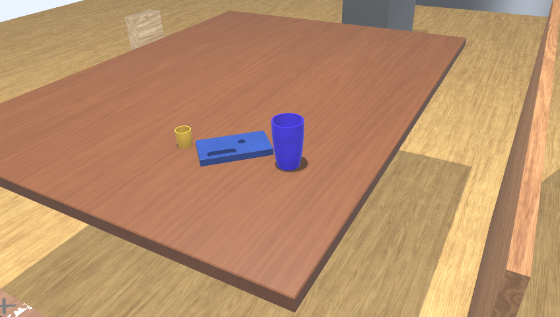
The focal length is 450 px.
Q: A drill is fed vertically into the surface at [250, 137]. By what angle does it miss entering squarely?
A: approximately 0 degrees
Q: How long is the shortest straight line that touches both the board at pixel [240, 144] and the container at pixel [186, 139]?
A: approximately 0.010 m
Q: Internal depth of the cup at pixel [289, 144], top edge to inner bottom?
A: approximately 0.092 m
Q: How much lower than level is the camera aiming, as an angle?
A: approximately 32 degrees
